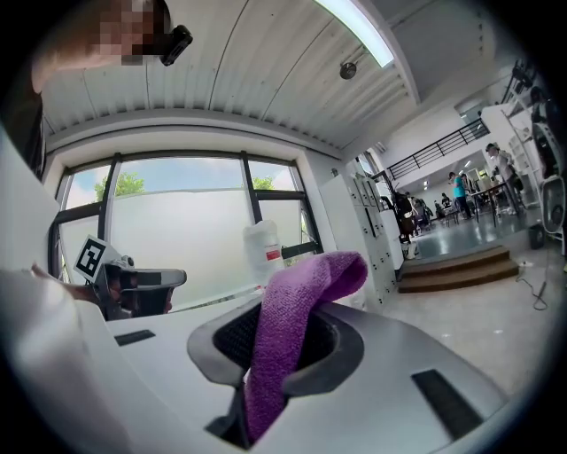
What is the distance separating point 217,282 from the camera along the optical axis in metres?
1.261

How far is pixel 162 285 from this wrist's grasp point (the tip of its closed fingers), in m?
0.173

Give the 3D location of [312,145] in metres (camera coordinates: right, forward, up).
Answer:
(0.556, 2.108, 1.483)

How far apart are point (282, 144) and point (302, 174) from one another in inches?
23.09

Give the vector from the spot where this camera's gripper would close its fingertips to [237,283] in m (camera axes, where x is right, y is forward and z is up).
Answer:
(-0.458, 1.260, -0.526)

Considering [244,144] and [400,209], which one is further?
[400,209]

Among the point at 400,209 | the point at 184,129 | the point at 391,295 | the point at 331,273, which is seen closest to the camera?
the point at 331,273

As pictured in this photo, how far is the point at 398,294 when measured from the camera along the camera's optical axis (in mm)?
1496

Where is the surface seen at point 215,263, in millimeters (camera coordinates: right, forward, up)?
(-676, 1296, -352)

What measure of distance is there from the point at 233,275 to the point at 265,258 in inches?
27.35

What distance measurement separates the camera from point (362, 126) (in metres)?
1.939

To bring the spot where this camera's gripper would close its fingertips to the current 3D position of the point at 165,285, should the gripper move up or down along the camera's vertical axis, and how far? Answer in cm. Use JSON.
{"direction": "down", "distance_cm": 2.8}

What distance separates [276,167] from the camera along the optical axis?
6.940ft

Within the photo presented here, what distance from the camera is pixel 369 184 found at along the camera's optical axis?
79.88 inches

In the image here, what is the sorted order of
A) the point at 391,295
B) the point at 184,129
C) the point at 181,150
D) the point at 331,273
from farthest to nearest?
1. the point at 391,295
2. the point at 181,150
3. the point at 184,129
4. the point at 331,273

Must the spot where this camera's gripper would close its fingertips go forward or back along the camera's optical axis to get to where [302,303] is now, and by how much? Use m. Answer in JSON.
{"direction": "back", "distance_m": 0.033}

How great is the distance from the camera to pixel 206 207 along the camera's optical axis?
1.375 metres

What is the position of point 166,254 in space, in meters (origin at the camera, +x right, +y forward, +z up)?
(-1.108, 1.056, -0.241)

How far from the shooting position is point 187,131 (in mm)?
1122

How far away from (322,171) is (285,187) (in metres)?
0.717

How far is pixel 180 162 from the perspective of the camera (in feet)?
4.310

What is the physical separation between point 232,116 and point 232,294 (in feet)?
6.992

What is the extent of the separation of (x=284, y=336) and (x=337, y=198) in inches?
71.29

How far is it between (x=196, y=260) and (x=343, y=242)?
1.727 meters

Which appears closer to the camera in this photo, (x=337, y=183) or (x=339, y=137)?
(x=337, y=183)

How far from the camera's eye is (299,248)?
5.959ft

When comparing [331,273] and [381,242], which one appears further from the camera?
[381,242]
